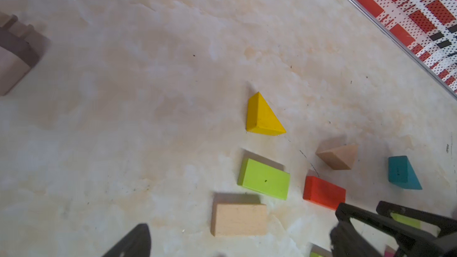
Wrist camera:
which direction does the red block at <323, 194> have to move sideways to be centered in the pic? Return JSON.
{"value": "left"}

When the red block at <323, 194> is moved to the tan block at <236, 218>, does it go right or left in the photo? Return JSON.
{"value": "left"}

